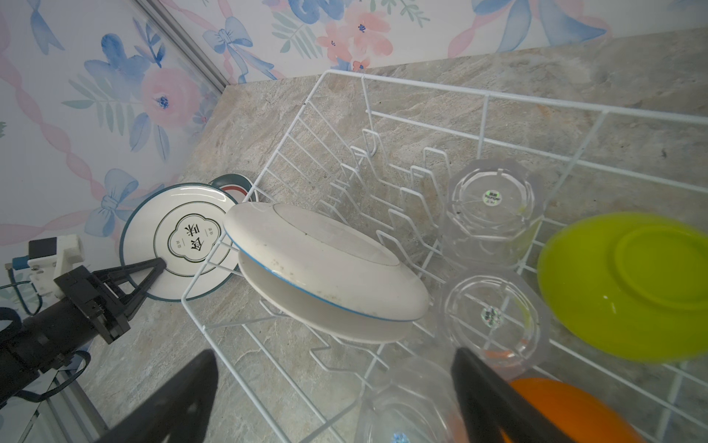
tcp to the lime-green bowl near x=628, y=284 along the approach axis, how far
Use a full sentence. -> Measured along the approach axis, the fingertips are short of the lime-green bowl near x=628, y=284 by 0.067 metres.
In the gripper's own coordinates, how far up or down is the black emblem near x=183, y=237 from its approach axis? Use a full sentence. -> The up/down offset of the black emblem near x=183, y=237 from the tool axis, in the gripper frame, is 0.121 metres down.
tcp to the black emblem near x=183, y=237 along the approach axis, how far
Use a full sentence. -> Measured along the approach axis, the fingertips are short of the black emblem near x=183, y=237 by 0.302 metres.
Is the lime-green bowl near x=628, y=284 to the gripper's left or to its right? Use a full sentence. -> From the hand's current position, the lime-green bowl near x=628, y=284 is to the right.
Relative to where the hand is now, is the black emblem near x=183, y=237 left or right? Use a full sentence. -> To grasp the black emblem near x=183, y=237, the jaws have to slide left.
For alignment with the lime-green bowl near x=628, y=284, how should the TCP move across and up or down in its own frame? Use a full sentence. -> Aligning the claw with the lime-green bowl near x=628, y=284 in the tool frame takes 0.198 metres right and 0.022 metres down.
